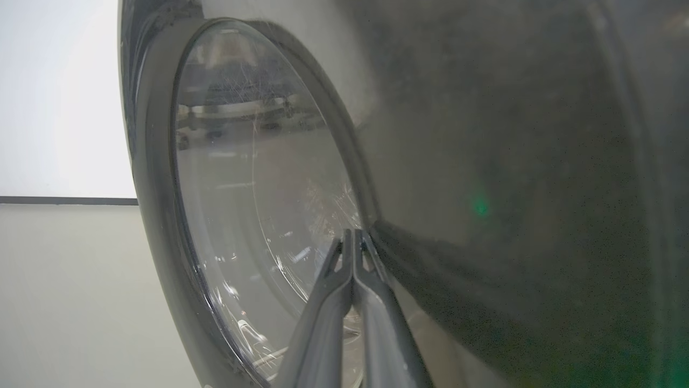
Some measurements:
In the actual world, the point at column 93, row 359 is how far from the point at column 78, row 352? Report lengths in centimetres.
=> Looks like 5 centimetres.
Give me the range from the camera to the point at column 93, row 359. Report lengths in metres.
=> The depth is 0.53 metres.
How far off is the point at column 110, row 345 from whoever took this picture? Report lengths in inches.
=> It's about 22 inches away.
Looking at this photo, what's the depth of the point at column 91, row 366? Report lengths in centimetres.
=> 51 centimetres from the camera.
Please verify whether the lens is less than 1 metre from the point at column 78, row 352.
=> Yes.
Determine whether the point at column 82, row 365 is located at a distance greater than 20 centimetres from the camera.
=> Yes.
